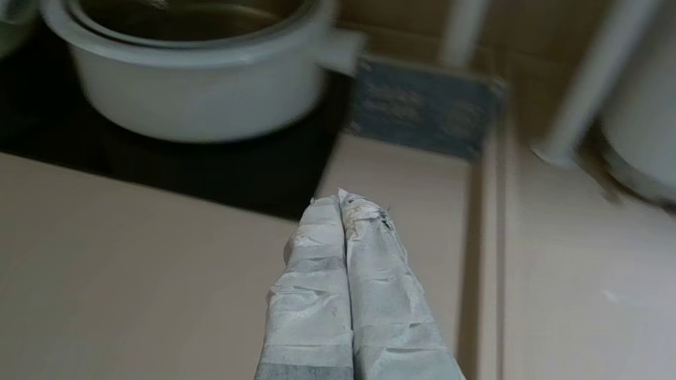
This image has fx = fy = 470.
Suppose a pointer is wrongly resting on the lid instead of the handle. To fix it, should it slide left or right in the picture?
right
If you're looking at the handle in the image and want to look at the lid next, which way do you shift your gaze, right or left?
left
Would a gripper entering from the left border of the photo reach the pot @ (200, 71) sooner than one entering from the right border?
yes
